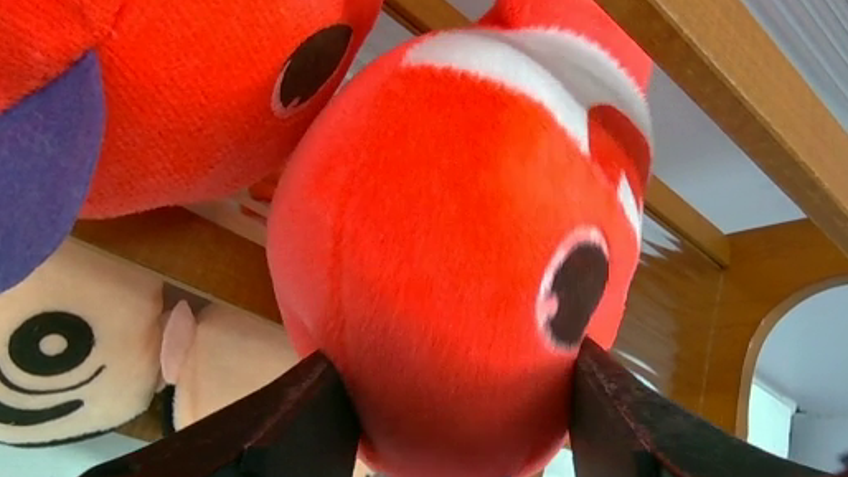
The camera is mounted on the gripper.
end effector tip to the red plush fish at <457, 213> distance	2 in
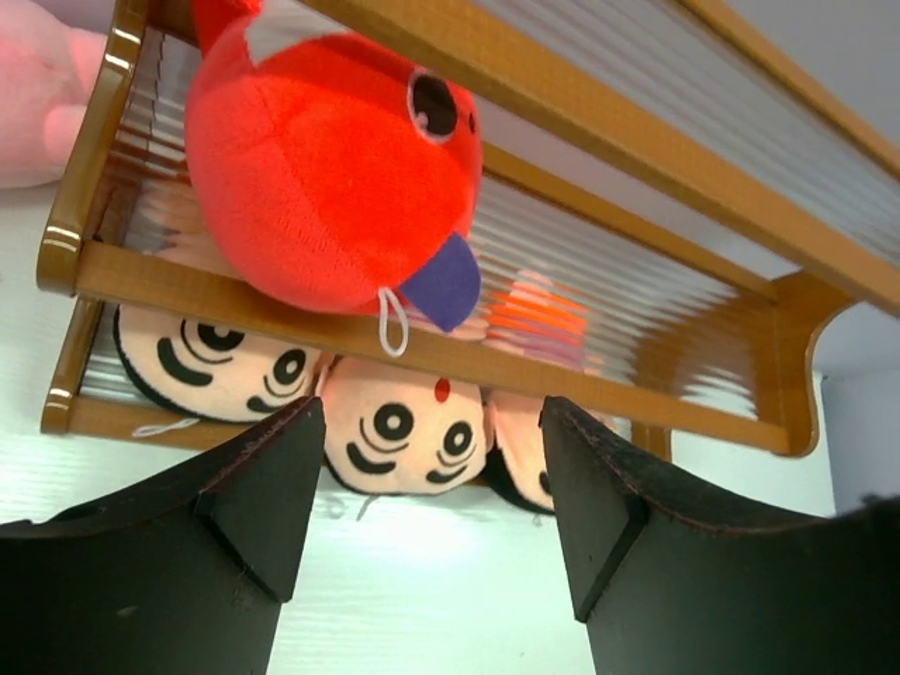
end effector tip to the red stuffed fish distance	3 in
